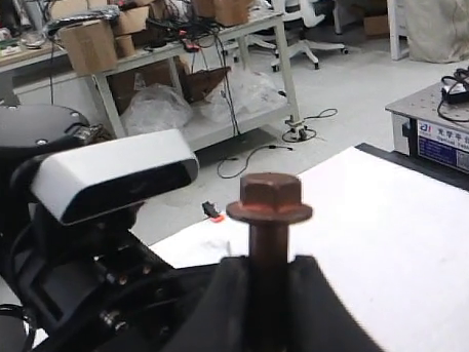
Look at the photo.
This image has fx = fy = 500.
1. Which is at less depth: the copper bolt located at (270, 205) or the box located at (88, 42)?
The copper bolt.
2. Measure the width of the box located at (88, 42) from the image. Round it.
Just about 22 cm.
